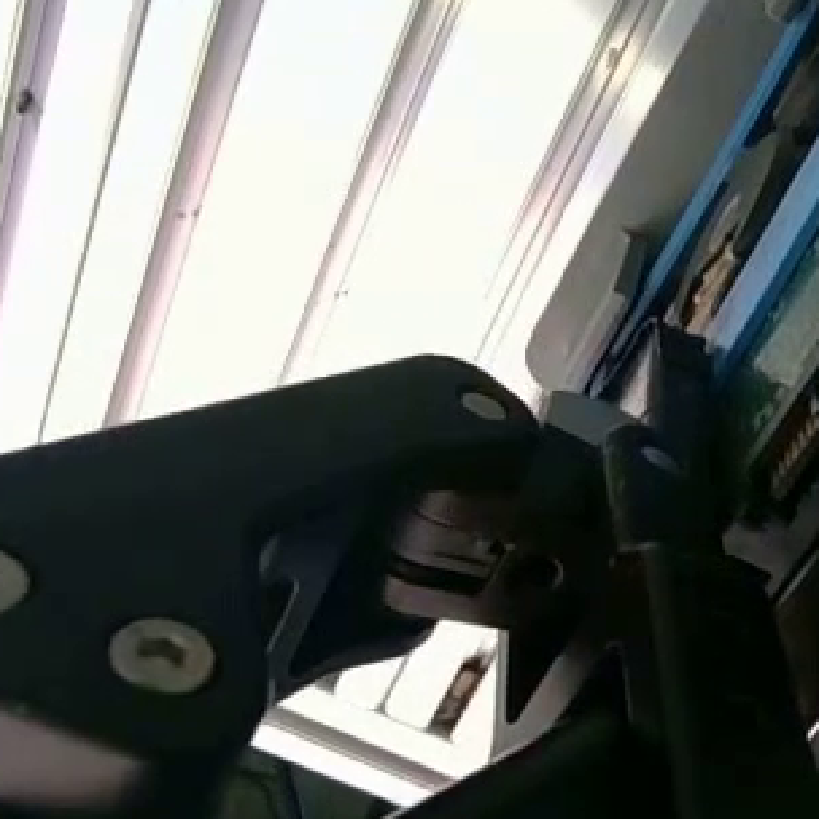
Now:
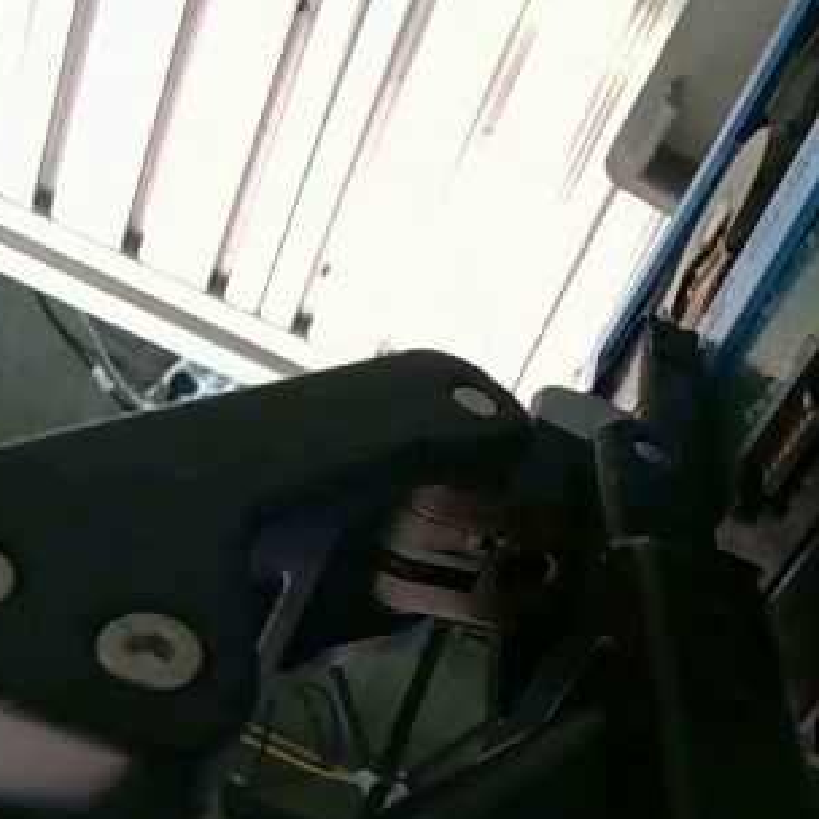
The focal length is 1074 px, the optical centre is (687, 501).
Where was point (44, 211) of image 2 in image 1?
out of view
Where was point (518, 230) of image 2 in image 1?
hidden
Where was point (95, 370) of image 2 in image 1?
hidden
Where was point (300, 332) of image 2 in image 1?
hidden
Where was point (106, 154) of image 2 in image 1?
out of view
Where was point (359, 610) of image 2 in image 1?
on the gripper
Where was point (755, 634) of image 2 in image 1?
on the gripper
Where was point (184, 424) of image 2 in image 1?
on the gripper
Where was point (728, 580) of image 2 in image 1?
on the gripper
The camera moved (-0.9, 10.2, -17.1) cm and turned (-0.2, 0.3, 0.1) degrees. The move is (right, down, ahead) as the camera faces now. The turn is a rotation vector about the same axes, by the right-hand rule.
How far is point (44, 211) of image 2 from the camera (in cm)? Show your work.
In image 1: out of view, so can't triangulate
Estimated depth: about 47.2 cm
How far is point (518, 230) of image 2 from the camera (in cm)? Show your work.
In image 1: hidden, so can't triangulate
Estimated depth: about 46.7 cm
